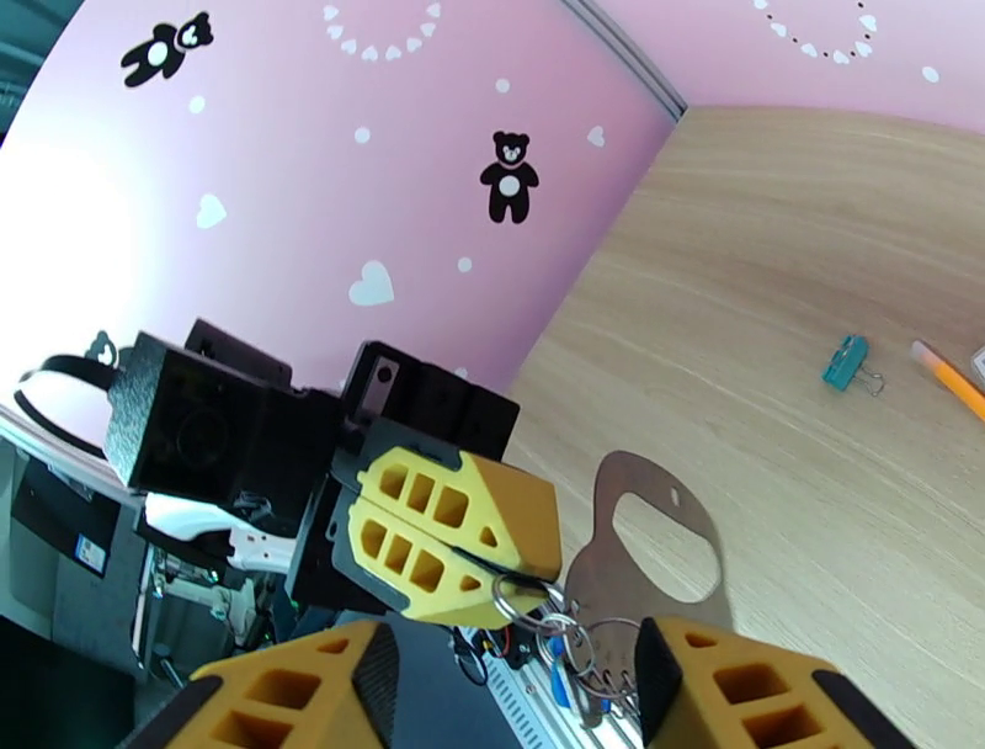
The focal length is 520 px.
Quick one: lateral offset from the jaws to the teal binder clip, in meters? Roughly is fine.
right: 0.30
After a 0.1 m push forward along its pointing axis, is the end effector still shy of the teal binder clip?
yes
